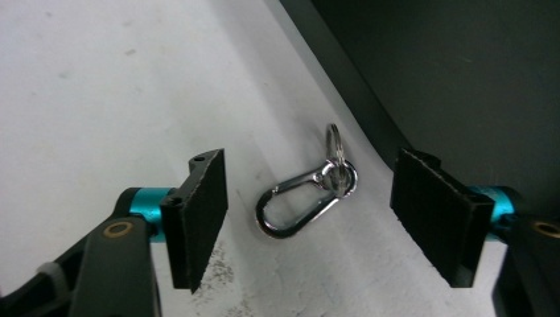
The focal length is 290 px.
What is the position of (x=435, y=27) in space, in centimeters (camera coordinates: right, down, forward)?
(7.7, -6.5, 14.1)

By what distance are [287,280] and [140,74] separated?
0.117 meters

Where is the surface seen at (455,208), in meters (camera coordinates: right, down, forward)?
(0.043, 0.012, 0.070)

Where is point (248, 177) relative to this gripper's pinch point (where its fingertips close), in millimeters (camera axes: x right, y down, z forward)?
(-23, 2, 19)

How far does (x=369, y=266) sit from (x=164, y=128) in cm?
11.3

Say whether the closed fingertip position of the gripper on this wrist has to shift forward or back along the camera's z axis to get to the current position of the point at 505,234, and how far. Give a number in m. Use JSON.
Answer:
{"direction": "back", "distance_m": 0.046}

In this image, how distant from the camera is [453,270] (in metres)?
0.071

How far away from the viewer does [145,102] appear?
0.135m

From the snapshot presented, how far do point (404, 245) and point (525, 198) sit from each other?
0.061 m

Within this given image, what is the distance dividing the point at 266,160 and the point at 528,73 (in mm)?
136

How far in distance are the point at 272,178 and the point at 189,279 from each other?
69mm

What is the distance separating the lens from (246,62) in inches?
5.45

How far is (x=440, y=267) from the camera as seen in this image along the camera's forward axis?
0.076m

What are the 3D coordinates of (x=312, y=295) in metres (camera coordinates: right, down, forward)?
(0.014, 0.061, 0.126)

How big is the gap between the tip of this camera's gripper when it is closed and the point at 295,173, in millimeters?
20

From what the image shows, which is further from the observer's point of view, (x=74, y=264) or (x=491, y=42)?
(x=491, y=42)

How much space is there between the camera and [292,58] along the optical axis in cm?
13.9

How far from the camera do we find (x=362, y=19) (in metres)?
0.140

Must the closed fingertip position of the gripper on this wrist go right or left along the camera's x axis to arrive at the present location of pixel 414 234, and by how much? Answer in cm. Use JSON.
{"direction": "right", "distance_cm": 3.2}

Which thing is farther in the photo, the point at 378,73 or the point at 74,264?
the point at 378,73

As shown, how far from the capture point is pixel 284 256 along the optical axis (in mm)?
128

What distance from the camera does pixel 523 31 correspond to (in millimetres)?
143

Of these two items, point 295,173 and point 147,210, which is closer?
point 147,210

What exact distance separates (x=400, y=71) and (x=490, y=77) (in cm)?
4.5

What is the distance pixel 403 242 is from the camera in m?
0.130
